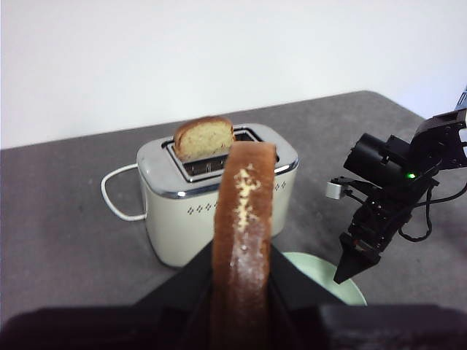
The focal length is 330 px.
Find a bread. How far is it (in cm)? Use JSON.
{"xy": [201, 138], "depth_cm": 52.8}
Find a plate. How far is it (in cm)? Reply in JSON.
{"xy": [319, 270], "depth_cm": 55.8}
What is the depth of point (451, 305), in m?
0.549
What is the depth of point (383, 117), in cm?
106.3
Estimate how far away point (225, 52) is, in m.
0.906
